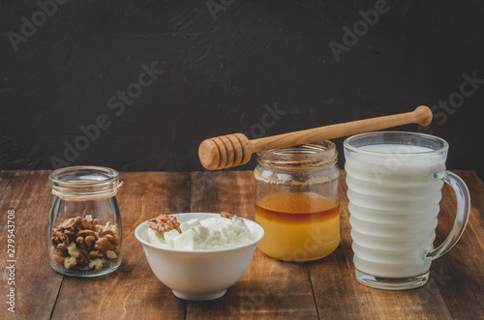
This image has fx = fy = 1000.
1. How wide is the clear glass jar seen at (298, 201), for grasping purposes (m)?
0.069m
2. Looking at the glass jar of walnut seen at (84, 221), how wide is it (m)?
0.057m
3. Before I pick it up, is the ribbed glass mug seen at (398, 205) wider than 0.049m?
Yes
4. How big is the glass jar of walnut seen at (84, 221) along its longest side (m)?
0.088m
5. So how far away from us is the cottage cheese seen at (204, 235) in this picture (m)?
0.746m
